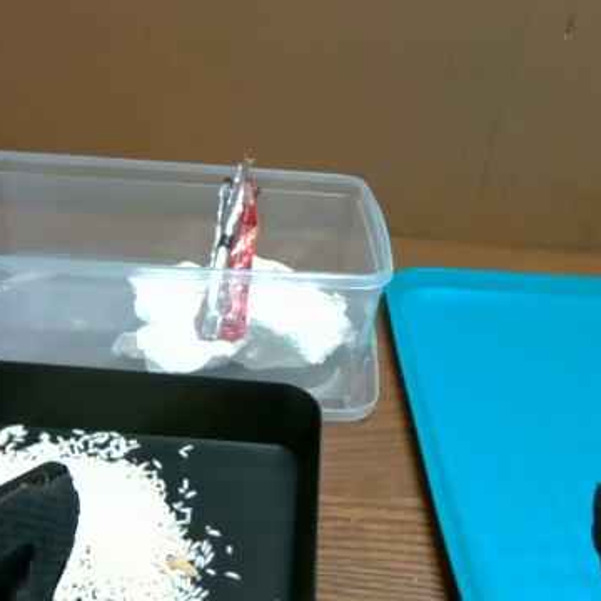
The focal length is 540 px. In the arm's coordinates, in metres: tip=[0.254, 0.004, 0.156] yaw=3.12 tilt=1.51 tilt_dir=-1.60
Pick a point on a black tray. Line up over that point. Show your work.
Black tray: at (249, 423)
Going straight down, the gripper lands: below the image
Gap right in the image ≈ -0.036 m
Gap up in the image ≈ 0.175 m
Image right, in the arm's axes = (cos(yaw), sin(yaw)) = (cos(3.12), sin(3.12)) = (-1.000, 0.022)
Image up, in the arm's axes = (-sin(yaw), cos(yaw)) = (-0.022, -1.000)
Move = gap right × image right + gap up × image up = -0.036 × (-1.000, 0.022) + 0.175 × (-0.022, -1.000) = (0.032, -0.176) m
New position = tip + move = (0.254, 0.004) + (0.032, -0.176) = (0.286, -0.172) m
Distance to move = √(0.032² + (-0.176)²) = 0.179 m
Lined up before the move (within 0.02 m)? 0.179 ≥ 0.02, so no
